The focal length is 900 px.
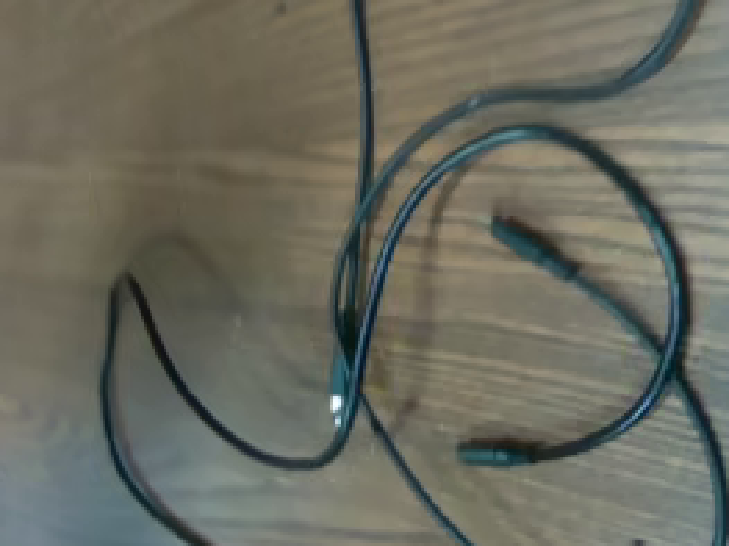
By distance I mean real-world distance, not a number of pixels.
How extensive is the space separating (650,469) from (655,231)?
83mm

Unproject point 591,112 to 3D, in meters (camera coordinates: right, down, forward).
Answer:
(0.077, -0.055, 0.297)

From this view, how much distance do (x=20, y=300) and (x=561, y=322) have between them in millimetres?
418

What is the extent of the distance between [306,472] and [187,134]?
176mm

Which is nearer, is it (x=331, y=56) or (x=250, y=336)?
(x=331, y=56)

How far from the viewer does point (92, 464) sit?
58.5 centimetres

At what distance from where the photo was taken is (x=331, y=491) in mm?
428

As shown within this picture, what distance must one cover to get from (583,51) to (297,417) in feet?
0.74

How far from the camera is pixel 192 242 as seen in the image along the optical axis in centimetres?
47.0

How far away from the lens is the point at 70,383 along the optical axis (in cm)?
58.6

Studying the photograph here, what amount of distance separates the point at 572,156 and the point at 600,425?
3.75 inches

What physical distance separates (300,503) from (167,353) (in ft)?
0.38

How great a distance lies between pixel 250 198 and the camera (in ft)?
1.42

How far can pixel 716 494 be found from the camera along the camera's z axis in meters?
0.29

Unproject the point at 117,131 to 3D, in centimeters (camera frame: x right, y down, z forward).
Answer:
(-13.4, -7.9, 50.1)

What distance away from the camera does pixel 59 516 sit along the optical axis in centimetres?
62.7

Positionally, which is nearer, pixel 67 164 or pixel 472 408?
pixel 472 408

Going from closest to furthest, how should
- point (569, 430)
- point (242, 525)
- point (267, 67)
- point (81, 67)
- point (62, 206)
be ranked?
point (569, 430)
point (267, 67)
point (242, 525)
point (81, 67)
point (62, 206)

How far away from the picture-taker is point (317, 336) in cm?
41.5

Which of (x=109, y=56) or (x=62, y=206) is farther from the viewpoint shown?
(x=62, y=206)

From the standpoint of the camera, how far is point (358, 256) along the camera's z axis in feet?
1.27

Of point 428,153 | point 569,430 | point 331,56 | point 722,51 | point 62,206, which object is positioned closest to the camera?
point 722,51

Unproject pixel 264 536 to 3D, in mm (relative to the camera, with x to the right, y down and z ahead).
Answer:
(-48, 130, 471)
